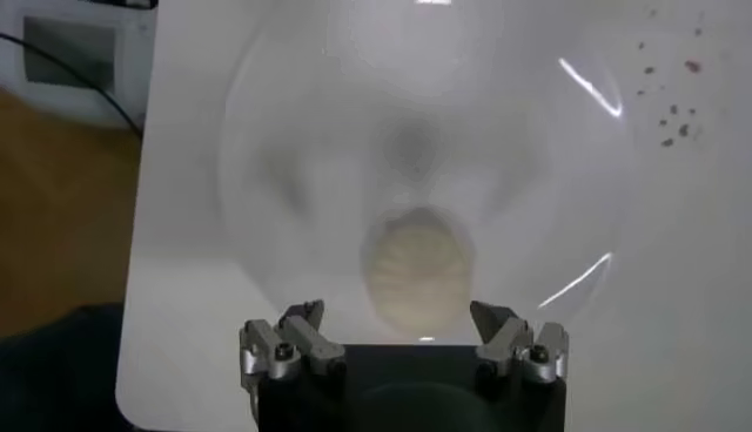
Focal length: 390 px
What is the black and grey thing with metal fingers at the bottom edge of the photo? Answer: It is the gripper that the camera is mounted with.
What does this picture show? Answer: A gripper is held over a pale, round, bun-like object on what looks like a large clear or white plate on a white table, with small dark specks on the table to the right.
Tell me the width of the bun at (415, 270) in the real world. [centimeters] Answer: 9.0 cm
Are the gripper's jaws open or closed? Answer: The jaws are open, with a wide gap between them.
